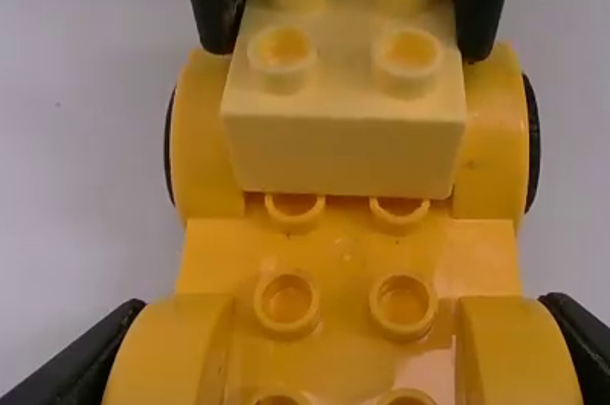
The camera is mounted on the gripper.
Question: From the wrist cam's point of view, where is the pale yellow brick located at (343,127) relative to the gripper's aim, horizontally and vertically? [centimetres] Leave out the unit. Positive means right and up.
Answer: [-0.1, 3.7]

